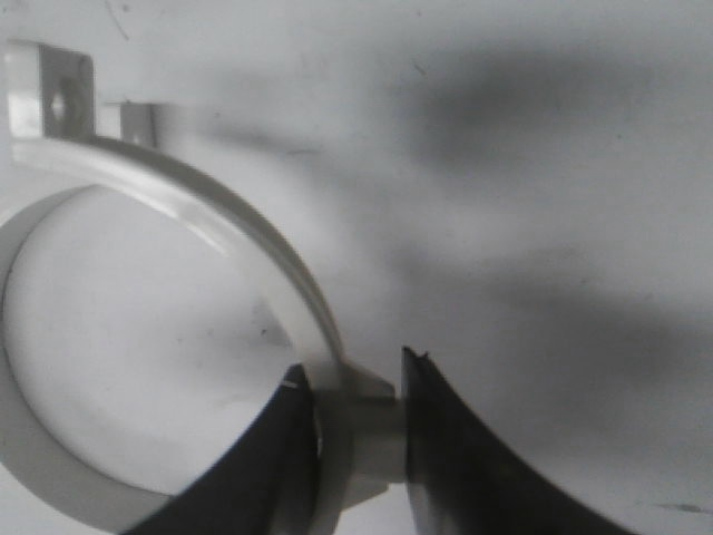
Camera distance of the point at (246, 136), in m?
0.163
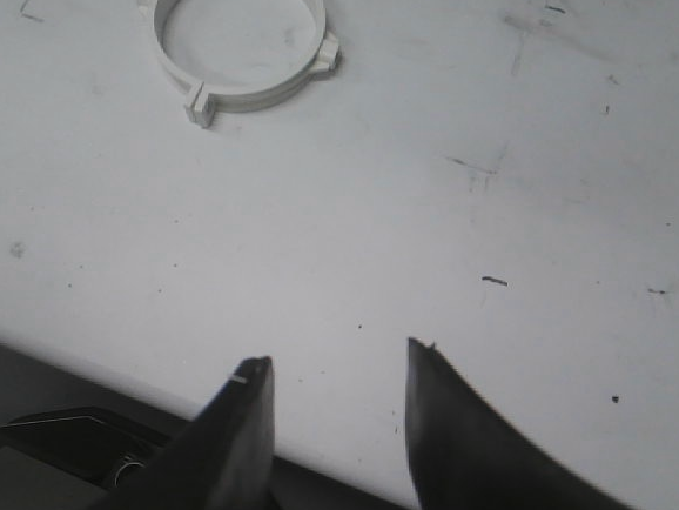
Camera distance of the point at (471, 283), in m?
0.354
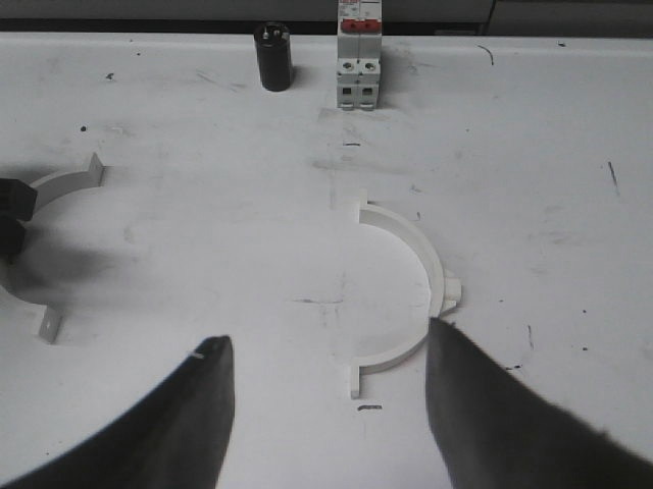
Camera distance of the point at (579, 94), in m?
0.449
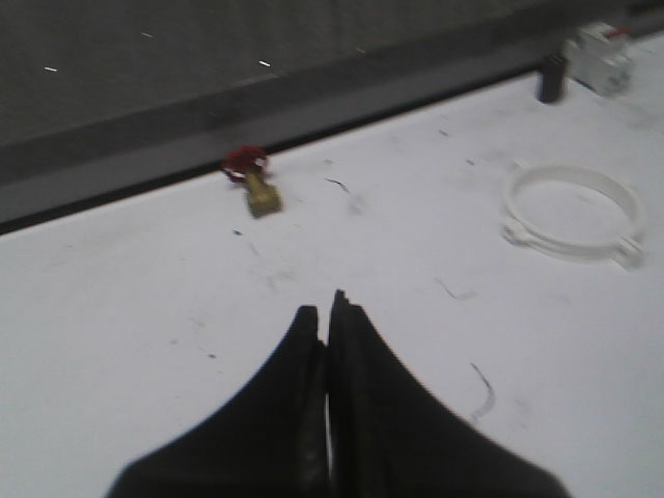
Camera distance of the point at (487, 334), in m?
0.405
